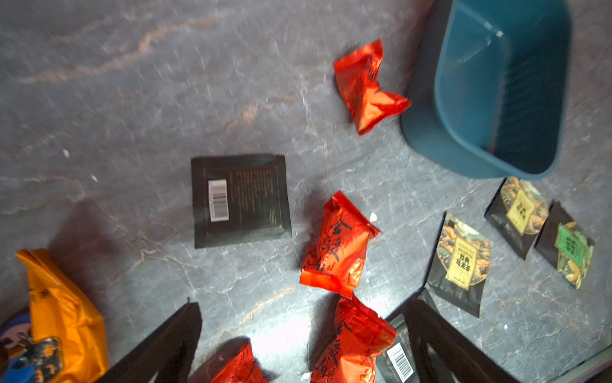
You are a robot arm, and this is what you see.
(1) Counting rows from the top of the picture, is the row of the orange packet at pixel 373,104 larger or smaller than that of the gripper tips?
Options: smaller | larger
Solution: smaller
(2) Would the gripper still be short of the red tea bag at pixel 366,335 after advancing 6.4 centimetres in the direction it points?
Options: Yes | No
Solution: No
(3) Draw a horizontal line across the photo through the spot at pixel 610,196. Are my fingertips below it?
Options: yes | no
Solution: yes
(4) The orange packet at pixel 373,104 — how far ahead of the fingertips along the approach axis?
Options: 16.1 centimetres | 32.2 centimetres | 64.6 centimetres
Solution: 16.1 centimetres
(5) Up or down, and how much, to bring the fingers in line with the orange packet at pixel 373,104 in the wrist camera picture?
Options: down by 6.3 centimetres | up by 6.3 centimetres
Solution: up by 6.3 centimetres
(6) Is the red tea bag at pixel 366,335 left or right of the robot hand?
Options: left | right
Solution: right
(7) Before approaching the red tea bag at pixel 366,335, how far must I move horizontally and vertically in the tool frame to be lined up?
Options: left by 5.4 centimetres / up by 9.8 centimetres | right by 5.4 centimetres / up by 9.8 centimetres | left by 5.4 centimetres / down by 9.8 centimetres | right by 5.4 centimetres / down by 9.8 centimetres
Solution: right by 5.4 centimetres / down by 9.8 centimetres
